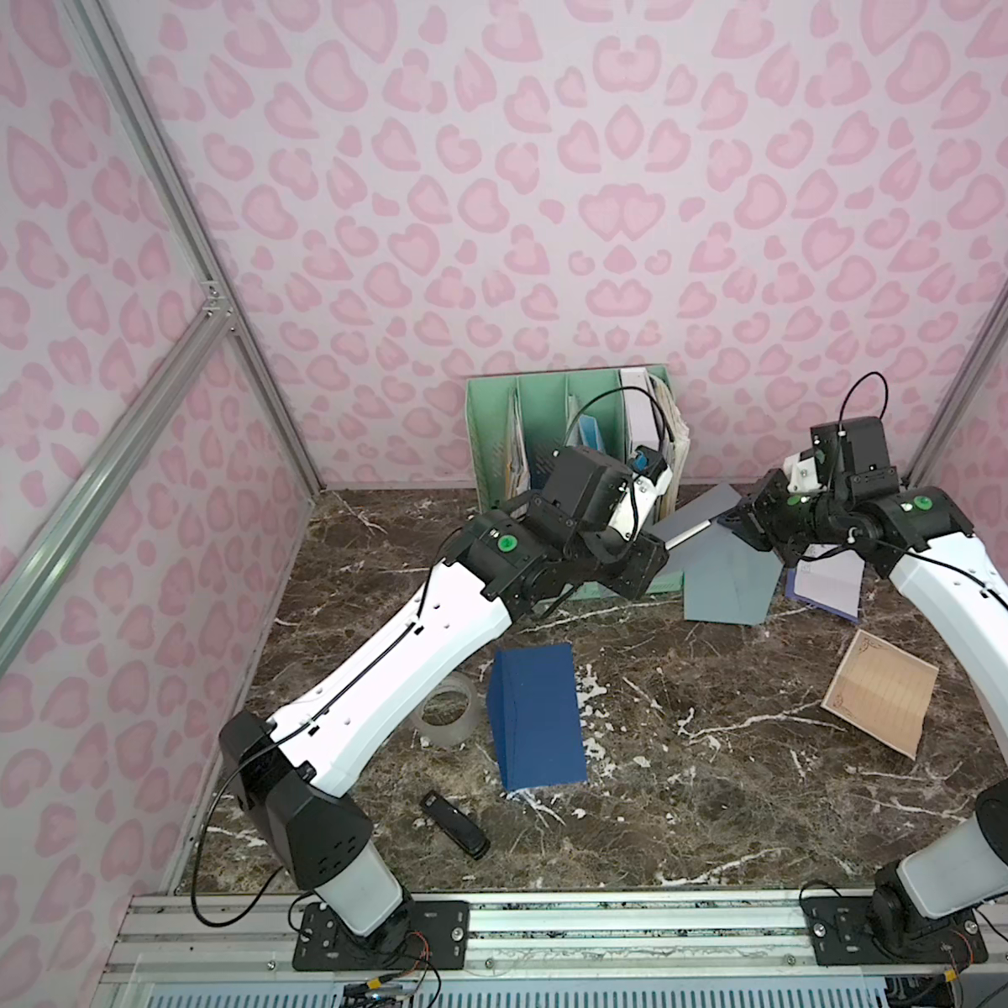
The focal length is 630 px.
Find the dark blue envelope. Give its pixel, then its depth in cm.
(537, 726), 92.1 cm
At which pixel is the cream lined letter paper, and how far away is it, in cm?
(884, 690), 95.5 cm
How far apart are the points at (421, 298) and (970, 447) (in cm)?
97.3
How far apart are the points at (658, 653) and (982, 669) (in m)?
0.553
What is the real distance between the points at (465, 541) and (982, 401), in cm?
97.8
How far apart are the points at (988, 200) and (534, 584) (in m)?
0.877
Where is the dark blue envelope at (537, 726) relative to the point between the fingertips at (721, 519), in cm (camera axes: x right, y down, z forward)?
-24.3, 29.9, 12.7
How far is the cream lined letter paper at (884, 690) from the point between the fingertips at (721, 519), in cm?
41.5
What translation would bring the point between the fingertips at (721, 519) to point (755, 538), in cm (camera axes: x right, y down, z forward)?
2.1, 2.3, -7.8
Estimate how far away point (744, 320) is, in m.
1.017
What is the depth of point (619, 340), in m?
1.046
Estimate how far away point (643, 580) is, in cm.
62.8
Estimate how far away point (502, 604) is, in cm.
48.4
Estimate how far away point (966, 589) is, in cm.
49.9
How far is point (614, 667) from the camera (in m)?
0.984
